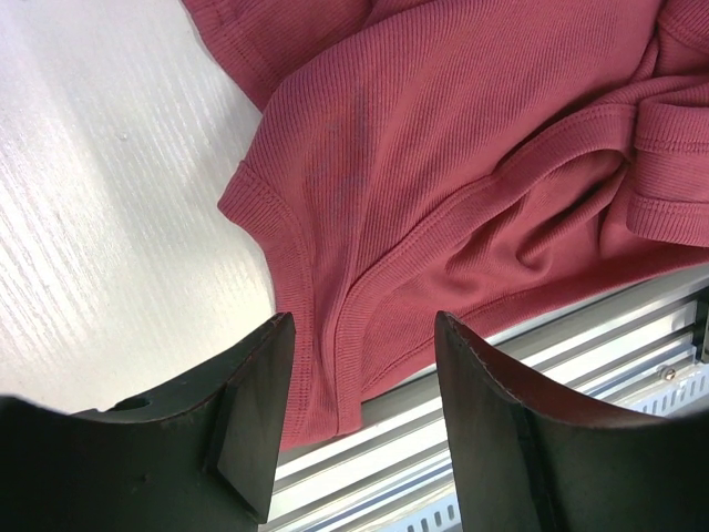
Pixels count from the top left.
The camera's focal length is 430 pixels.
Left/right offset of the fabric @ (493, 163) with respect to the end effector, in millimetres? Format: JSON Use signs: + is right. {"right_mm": 62}
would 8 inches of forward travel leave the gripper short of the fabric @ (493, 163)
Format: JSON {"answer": false}
